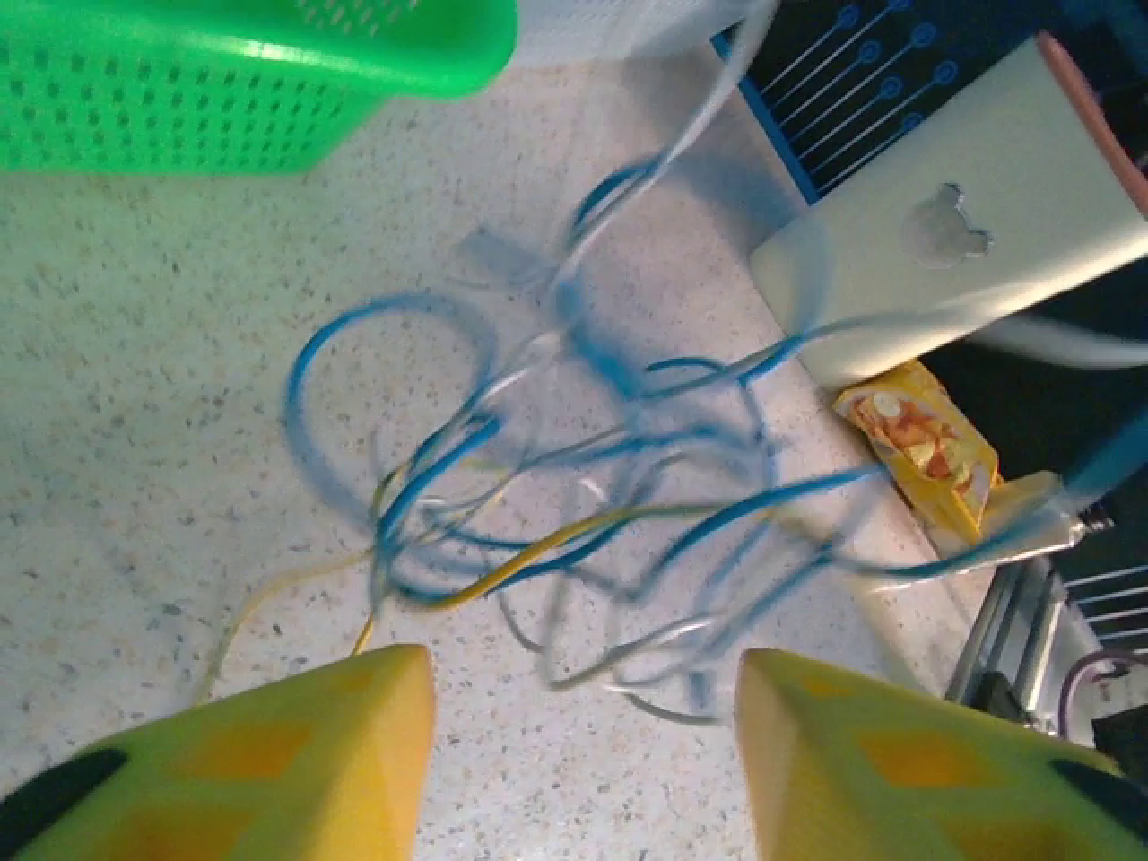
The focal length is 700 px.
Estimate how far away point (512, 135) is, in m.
0.38
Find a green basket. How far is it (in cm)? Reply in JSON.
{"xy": [117, 85], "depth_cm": 17.7}
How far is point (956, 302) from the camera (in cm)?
41.2
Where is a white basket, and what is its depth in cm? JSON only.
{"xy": [560, 31], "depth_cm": 36.2}
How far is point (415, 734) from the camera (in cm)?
8.8
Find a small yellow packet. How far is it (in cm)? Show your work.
Location: (942, 465)
Opposite edges: (874, 378), (982, 515)
Span in pixels = √((982 − 874)² + (515 − 378)²) = 174 px
Actual span ≈ 11.3 cm
Distance from the camera = focal length × actual span ÷ span in pixels = 700 × 11.3 ÷ 174 = 45.5 cm
